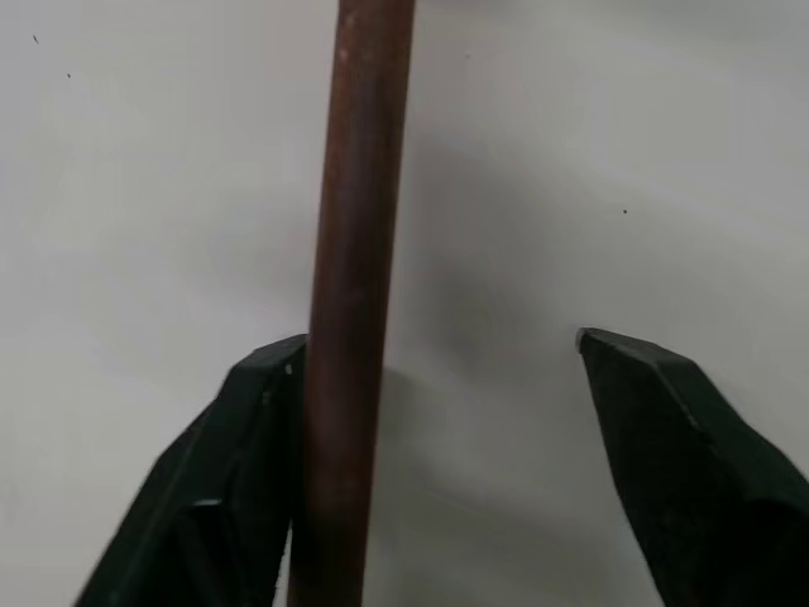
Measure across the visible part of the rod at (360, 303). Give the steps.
Actual span: about 1.1 cm
Endpoints: (312, 300), (387, 306)
Apparent span = sqrt((387 - 312)^2 + (306 - 300)^2) = 75 px
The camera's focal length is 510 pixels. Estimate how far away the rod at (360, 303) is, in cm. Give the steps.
Distance from the camera = focal length * actual span / apparent span = 510 * 1.1 / 75 = 7.5 cm
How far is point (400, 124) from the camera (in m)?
0.08
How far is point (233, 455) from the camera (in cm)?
6.2
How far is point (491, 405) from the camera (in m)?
0.11
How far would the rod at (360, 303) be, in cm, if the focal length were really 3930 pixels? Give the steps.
Distance from the camera = focal length * actual span / apparent span = 3930 * 1.1 / 75 = 57.6 cm
